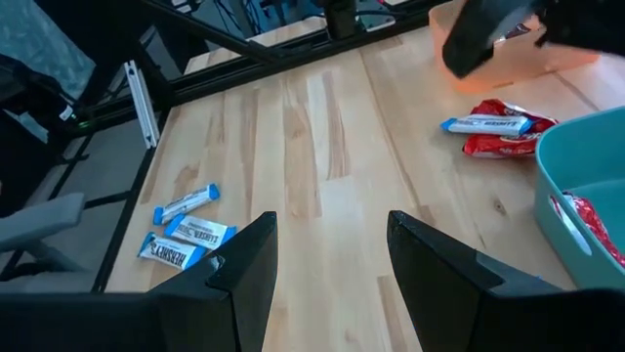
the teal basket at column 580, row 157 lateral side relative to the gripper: Right.
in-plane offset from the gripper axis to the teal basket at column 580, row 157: Right: 0.213 meters, then down: 0.024 meters.
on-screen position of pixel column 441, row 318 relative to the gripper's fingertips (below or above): Below.
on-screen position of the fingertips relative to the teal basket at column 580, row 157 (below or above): Below.
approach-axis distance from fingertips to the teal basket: 0.154 meters.
